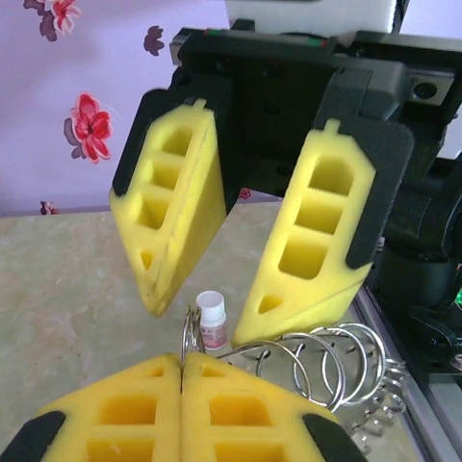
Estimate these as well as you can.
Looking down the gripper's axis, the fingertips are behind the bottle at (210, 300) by 0.20 m.
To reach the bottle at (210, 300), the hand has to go right.
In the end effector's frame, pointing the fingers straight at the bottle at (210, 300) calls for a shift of 0.02 m to the right and 0.15 m down.
